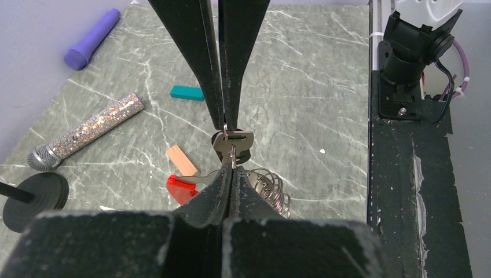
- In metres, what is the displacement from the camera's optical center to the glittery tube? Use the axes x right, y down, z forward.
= (-0.281, -0.037, 0.493)
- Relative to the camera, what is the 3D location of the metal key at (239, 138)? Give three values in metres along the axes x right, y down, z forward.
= (-0.003, -0.001, 0.148)
